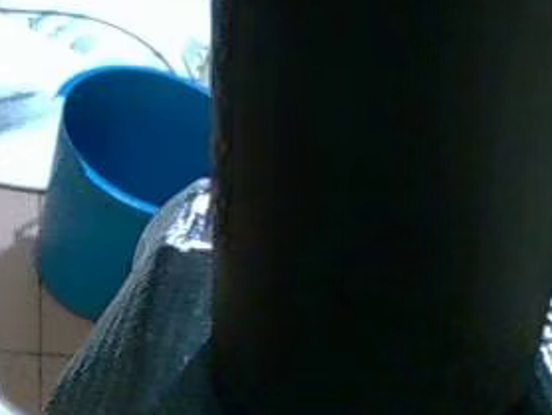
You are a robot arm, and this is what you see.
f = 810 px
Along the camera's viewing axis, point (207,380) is 0.061 m out.
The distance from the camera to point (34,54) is 1.375 m.
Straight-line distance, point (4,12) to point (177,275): 1.485 m.
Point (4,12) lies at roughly 1.427 m from the camera.
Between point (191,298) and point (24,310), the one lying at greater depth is point (24,310).
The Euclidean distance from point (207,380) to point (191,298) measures 0.008 m.
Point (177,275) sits 0.068 m from the camera.
